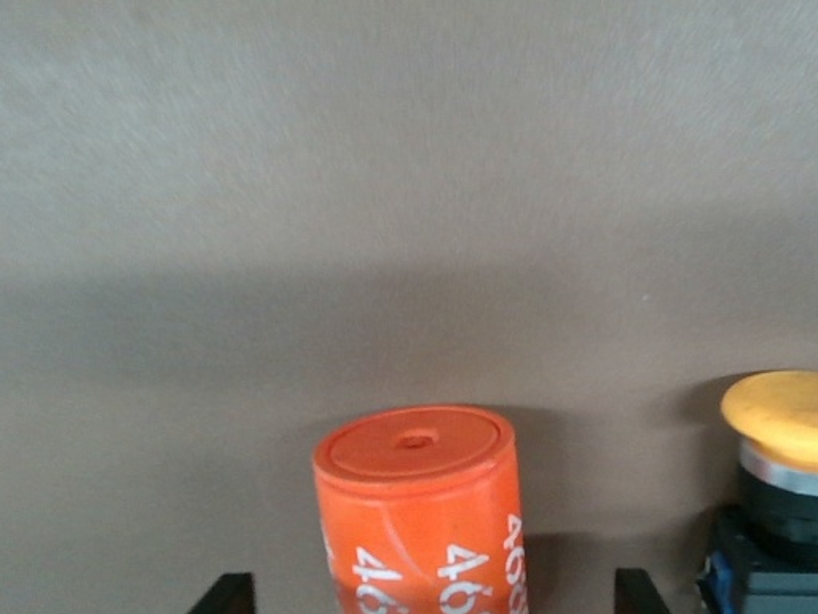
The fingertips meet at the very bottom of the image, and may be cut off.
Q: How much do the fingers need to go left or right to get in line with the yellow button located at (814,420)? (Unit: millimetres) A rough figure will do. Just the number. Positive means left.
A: -80
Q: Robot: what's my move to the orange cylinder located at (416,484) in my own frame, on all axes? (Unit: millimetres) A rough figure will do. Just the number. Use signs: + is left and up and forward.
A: (1, 40, -40)
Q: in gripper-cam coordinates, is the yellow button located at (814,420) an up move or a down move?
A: up
